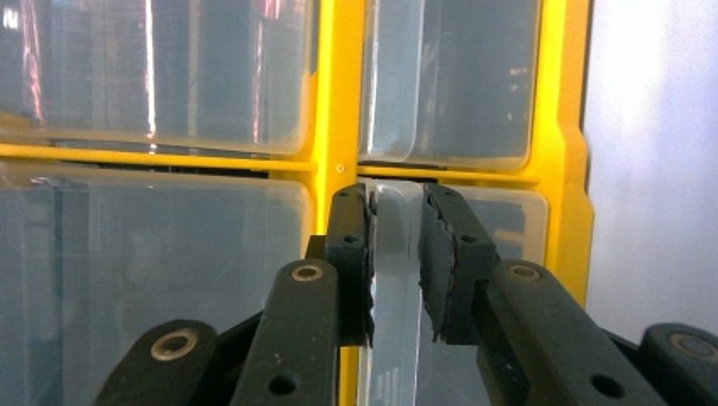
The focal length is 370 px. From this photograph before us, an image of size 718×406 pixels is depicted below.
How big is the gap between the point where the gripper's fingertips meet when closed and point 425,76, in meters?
0.050

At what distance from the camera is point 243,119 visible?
3.94 inches

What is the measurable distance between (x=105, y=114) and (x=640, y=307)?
7.19 inches

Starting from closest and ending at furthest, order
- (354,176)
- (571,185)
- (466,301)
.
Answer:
(466,301)
(354,176)
(571,185)

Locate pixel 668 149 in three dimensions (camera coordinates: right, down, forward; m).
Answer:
(0.109, -0.019, 0.128)

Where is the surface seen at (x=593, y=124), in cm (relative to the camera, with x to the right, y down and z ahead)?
(9.8, -3.3, 15.2)

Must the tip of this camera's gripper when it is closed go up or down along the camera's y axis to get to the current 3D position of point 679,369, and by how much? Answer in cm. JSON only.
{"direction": "down", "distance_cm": 1.7}

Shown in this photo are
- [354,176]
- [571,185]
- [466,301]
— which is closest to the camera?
[466,301]

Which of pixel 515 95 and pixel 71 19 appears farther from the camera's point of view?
pixel 515 95

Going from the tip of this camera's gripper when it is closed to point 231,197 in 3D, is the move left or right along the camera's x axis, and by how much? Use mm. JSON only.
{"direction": "left", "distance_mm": 39}

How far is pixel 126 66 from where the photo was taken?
0.289ft

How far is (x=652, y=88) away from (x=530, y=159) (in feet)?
0.154

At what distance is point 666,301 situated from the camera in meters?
0.129

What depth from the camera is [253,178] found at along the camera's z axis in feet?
0.335

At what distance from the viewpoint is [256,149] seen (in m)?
0.102

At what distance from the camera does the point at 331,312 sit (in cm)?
6.3

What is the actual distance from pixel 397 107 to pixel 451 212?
3.9 cm

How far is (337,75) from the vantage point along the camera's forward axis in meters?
0.105

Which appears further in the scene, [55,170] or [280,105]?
[280,105]

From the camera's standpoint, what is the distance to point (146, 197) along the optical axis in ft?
0.300

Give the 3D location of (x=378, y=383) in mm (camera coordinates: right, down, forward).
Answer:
(5, 48, 98)

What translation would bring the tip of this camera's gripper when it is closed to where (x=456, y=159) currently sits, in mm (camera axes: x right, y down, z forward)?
(25, -23, 19)

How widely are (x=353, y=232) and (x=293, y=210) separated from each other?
0.018 metres

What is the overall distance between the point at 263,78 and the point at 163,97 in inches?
1.02

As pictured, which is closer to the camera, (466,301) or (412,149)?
(466,301)

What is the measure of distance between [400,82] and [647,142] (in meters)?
0.098

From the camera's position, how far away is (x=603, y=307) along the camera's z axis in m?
0.147
